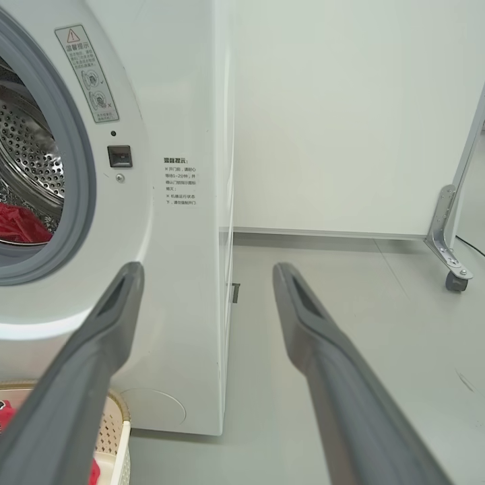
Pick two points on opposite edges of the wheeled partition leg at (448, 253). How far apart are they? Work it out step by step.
Actual span ≈ 23.7 cm
Endpoints: (438, 199), (455, 291)
Span in pixels = sqrt((455 - 438)^2 + (291 - 199)^2) = 94 px
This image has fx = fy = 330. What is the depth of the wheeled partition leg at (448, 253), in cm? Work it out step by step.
Depth = focal length * actual span / span in pixels = 330 * 23.7 / 94 = 83.2 cm
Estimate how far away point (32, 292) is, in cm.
40.2
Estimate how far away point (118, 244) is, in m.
0.349
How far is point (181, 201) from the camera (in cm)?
29.9
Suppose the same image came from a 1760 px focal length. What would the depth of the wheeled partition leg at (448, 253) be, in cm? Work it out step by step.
Depth = focal length * actual span / span in pixels = 1760 * 23.7 / 94 = 443.7 cm
